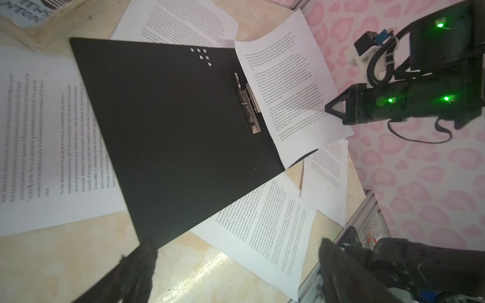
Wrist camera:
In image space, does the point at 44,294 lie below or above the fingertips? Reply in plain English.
The point at 44,294 appears below the fingertips in the 2D image.
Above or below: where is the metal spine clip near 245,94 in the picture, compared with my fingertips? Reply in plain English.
In the picture, the metal spine clip near 245,94 is above the fingertips.
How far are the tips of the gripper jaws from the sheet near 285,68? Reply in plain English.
42.7 cm, roughly.
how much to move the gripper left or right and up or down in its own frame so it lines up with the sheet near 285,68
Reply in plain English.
Move the gripper 12.8 cm to the right and 7.0 cm up.
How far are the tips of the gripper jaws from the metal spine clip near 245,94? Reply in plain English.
35.2 cm, roughly.
